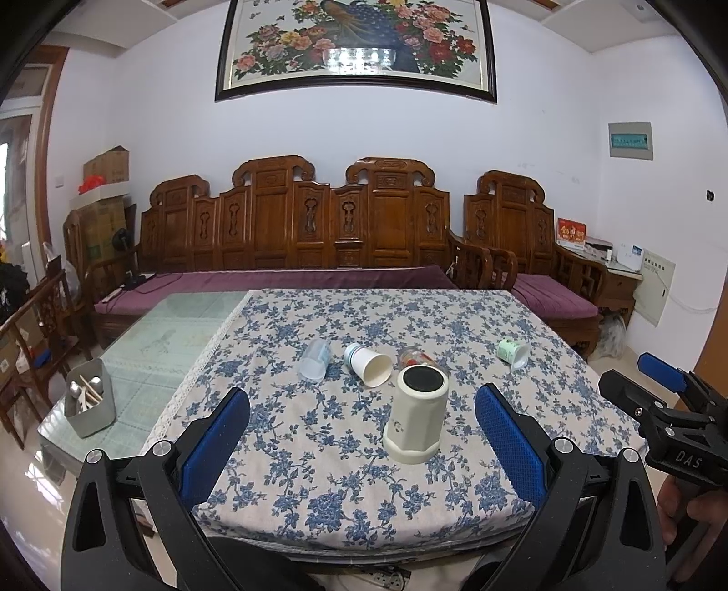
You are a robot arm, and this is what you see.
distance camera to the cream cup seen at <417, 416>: 1 ft.
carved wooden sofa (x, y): <319, 241>
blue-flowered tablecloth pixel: <319, 437>
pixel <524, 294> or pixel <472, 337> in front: Pixel <472, 337>.
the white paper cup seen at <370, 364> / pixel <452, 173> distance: 5 ft.
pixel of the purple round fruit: No purple round fruit in view.
